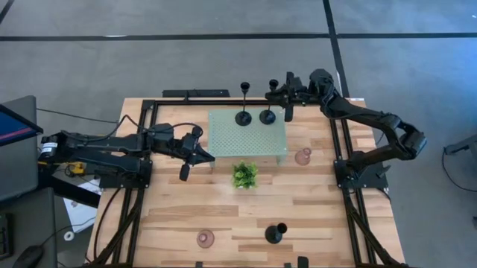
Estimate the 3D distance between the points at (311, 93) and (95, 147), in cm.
73.0
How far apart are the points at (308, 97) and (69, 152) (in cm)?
80.2
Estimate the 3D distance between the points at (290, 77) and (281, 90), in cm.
5.9
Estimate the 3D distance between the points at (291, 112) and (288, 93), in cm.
10.1
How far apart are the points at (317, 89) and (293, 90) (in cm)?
7.9
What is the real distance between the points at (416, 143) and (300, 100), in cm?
36.1
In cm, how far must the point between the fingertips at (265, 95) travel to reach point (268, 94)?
1.2
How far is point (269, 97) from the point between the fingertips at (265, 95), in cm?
2.0
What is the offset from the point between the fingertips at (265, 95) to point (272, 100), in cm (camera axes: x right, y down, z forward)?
2.4, 1.8, -0.7
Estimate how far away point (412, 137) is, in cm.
67.5
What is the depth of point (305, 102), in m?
0.845
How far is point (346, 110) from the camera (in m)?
0.769
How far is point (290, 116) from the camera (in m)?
0.818
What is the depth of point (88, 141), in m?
0.738
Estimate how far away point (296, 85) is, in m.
0.789
